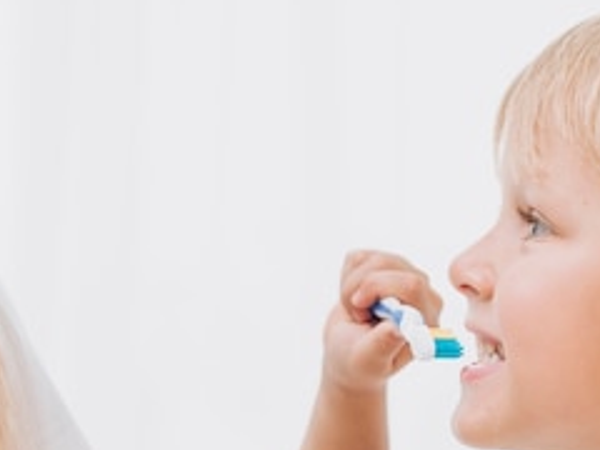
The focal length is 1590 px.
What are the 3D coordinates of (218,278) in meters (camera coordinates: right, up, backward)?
(-0.11, -0.07, -2.14)

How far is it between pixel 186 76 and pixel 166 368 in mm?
394

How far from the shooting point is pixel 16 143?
2.11m

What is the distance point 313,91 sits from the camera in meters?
2.13

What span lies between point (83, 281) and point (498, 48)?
2.09 feet

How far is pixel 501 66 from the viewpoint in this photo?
2159 millimetres

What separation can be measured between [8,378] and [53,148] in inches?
37.3

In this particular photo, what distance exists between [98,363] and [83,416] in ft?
0.24

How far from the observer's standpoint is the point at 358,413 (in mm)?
1124

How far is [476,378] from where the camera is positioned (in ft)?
3.42

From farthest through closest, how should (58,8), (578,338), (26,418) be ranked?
1. (58,8)
2. (26,418)
3. (578,338)

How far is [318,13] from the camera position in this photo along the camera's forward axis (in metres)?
2.13

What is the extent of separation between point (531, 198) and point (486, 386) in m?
0.12

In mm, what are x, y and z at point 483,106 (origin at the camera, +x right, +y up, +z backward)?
(244, 158, -2155)

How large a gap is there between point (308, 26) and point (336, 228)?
0.27 metres

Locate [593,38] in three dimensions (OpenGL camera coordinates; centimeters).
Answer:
(18, 12, -103)

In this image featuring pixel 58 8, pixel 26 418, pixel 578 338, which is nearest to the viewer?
pixel 578 338

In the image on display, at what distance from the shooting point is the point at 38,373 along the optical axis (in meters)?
1.21

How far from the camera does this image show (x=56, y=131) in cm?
211

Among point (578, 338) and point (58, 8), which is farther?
point (58, 8)

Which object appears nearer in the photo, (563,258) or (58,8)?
(563,258)

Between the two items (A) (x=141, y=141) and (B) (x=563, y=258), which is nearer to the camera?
(B) (x=563, y=258)

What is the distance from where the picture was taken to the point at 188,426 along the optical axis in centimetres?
213
